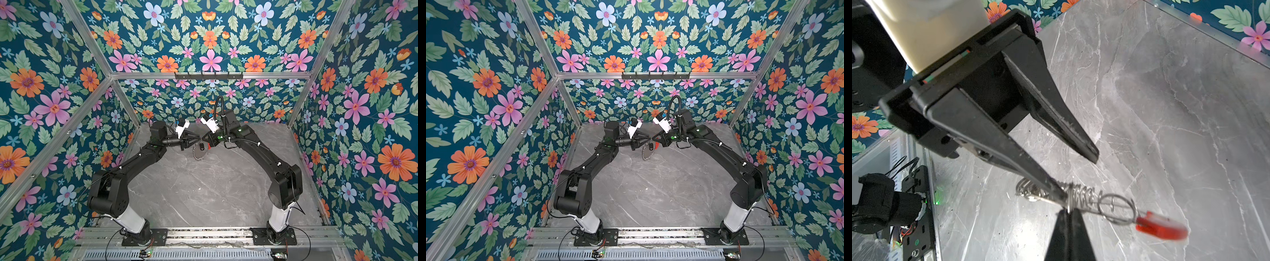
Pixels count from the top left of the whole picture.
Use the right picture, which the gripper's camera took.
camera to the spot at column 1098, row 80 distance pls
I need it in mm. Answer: 443 millimeters.
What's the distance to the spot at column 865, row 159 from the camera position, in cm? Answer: 64.7 centimeters.
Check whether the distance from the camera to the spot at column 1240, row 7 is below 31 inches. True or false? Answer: True.
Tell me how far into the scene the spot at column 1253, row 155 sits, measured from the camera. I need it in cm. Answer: 29.2 centimeters.
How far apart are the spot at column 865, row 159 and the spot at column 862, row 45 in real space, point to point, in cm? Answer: 71.0 centimeters.
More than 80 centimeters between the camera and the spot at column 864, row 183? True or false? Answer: False.
